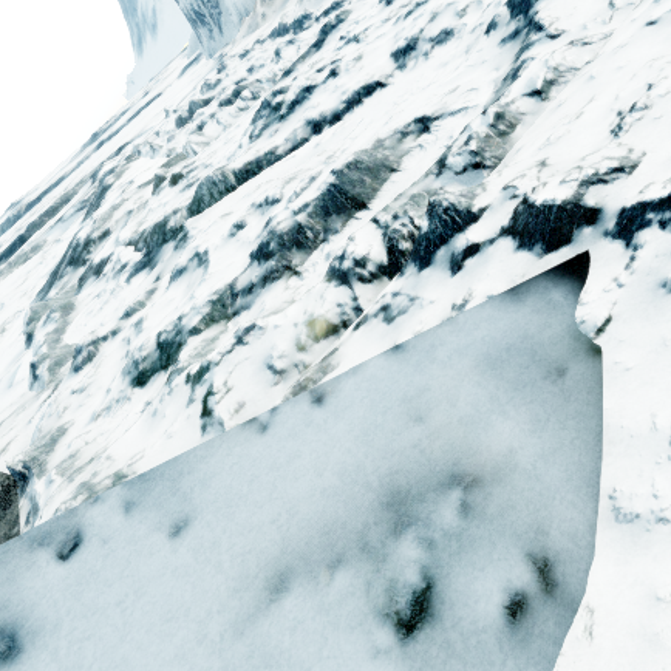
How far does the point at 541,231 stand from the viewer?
1925 mm

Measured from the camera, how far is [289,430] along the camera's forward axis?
163cm

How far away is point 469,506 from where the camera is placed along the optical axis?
1.25 metres

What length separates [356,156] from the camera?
12.1 feet

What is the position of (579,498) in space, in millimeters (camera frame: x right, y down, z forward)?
(657, 441, 1234)

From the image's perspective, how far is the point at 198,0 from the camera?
730 inches

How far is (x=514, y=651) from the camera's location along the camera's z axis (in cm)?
104

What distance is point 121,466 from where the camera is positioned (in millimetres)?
2908

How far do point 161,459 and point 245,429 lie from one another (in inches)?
52.7

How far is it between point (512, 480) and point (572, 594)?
12.4 inches

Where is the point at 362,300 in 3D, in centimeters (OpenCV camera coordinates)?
(16, -18, 271)

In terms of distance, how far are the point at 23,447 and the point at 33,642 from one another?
11.8 ft

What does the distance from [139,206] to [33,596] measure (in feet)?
23.8

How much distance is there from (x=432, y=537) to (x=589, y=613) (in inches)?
16.0

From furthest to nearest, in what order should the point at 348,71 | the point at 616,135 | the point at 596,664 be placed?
the point at 348,71 > the point at 616,135 > the point at 596,664

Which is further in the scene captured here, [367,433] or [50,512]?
[50,512]

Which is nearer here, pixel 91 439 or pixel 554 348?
pixel 554 348

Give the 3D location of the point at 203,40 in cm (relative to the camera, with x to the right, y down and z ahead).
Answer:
(-469, -1068, 1990)

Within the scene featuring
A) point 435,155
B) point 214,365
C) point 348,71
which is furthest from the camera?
point 348,71

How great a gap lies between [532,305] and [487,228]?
23.0 inches

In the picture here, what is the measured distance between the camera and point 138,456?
114 inches

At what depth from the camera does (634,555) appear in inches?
42.8

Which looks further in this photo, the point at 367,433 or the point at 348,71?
the point at 348,71
